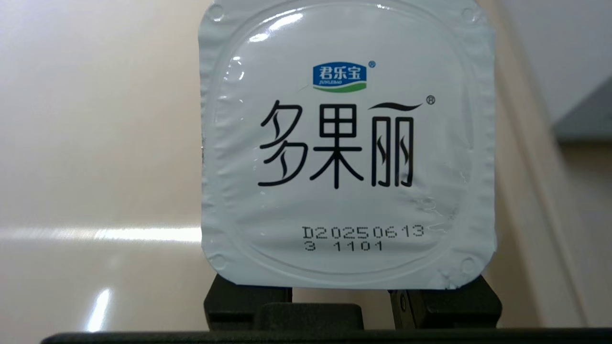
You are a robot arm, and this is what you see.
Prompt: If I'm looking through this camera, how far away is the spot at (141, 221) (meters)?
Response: roughly 0.164m

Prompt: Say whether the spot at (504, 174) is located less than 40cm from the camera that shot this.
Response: yes

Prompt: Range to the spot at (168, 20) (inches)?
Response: roughly 9.5in

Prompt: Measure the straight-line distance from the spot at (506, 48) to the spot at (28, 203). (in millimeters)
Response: roughly 285mm

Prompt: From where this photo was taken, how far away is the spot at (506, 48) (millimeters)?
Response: roughly 180mm

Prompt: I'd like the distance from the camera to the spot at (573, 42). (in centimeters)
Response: roughly 13.8cm

